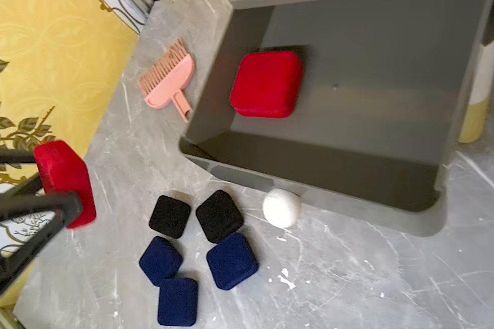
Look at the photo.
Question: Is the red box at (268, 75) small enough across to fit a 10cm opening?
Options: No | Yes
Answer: Yes

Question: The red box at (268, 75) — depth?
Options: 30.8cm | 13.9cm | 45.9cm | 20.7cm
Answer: 30.8cm

